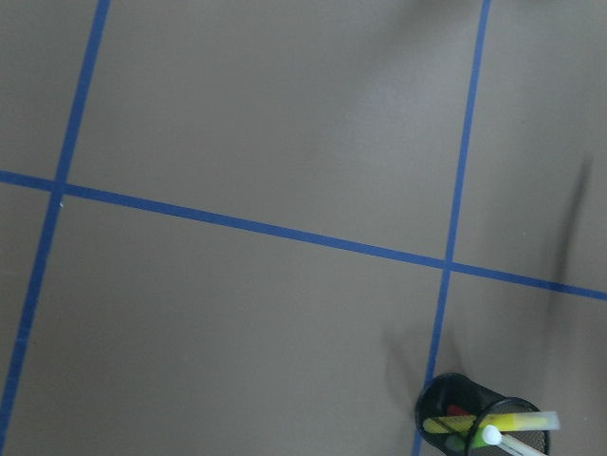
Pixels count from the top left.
between the spot at (288,105) and the spot at (538,198) which is further from camera
A) the spot at (288,105)
B) the spot at (538,198)

B) the spot at (538,198)

How far is the spot at (284,385) away from the spot at (127,415)?
A) 41 millimetres
B) 279 millimetres
C) 147 millimetres
D) 78 millimetres

C) 147 millimetres

Depth estimate for the spot at (127,415), please.
A) 825 millimetres
B) 401 millimetres

B) 401 millimetres

From the camera, how far is the spot at (284,385)?
A) 440 millimetres
B) 3500 millimetres
C) 1754 millimetres
D) 879 millimetres

A) 440 millimetres

What distance is the spot at (356,126) from the camera at?
A) 910 millimetres
B) 469 millimetres

B) 469 millimetres

